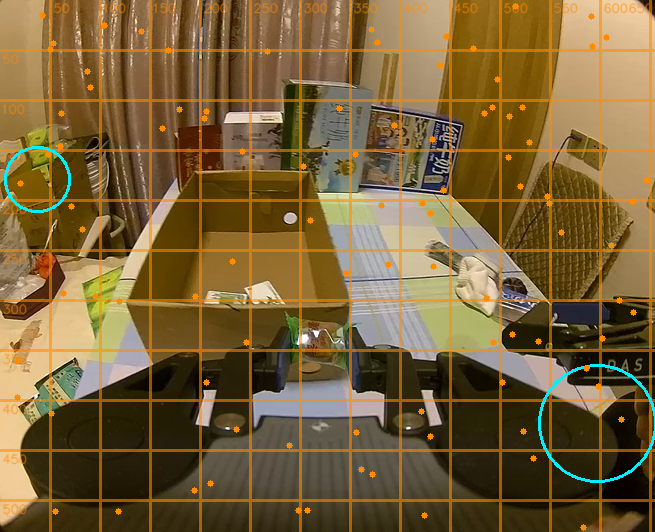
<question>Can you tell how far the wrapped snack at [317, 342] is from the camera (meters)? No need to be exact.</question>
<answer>0.14 m</answer>
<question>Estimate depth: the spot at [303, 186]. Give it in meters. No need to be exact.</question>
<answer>0.55 m</answer>
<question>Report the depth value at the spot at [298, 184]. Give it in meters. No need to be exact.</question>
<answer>0.54 m</answer>
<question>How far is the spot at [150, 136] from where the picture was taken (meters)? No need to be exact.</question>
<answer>1.39 m</answer>
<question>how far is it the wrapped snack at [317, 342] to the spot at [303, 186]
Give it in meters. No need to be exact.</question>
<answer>0.44 m</answer>
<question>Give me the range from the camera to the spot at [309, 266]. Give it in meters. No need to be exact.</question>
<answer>0.52 m</answer>
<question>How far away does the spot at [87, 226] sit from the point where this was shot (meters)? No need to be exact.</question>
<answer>1.08 m</answer>
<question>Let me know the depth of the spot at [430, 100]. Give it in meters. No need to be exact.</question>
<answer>0.83 m</answer>
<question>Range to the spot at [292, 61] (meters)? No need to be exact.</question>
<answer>1.30 m</answer>
